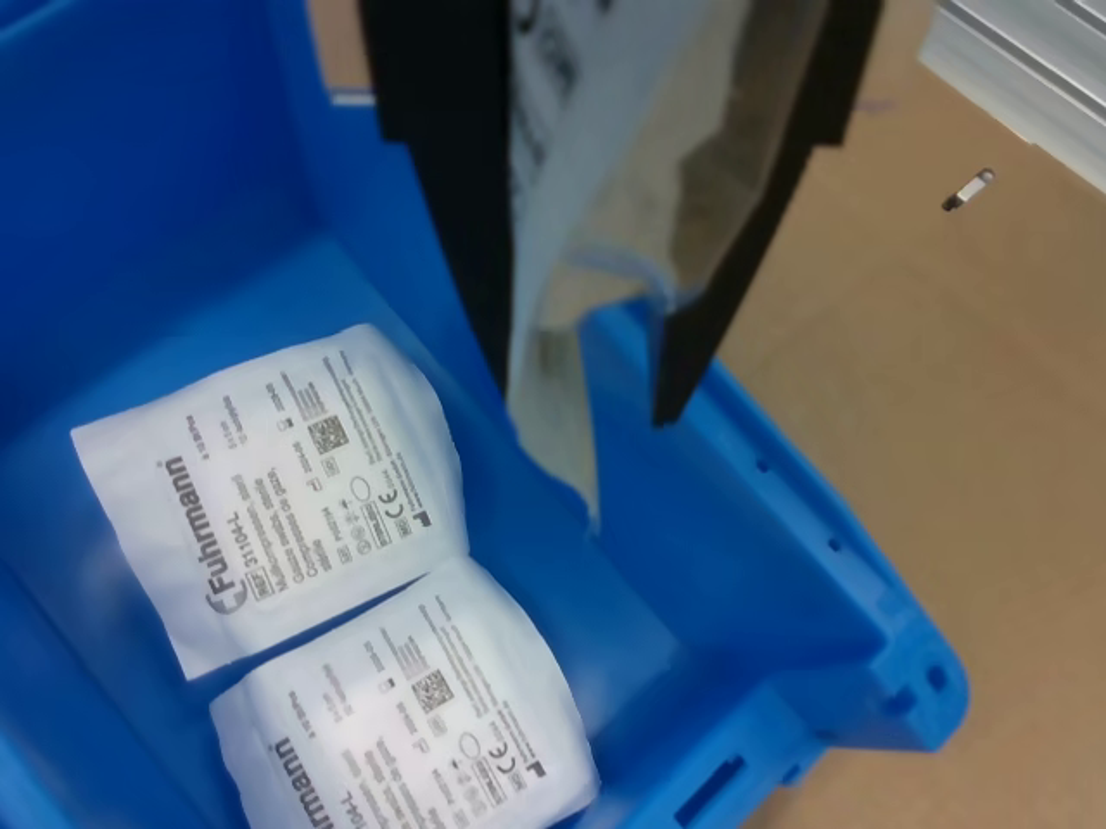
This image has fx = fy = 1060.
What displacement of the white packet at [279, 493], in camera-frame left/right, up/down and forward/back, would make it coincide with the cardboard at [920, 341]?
Right: 7.6 inches, up: 1.8 inches and forward: 3.9 inches
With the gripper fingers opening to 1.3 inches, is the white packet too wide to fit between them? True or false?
True
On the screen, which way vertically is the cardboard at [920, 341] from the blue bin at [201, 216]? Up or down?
Down
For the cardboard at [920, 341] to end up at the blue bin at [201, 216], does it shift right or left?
Left
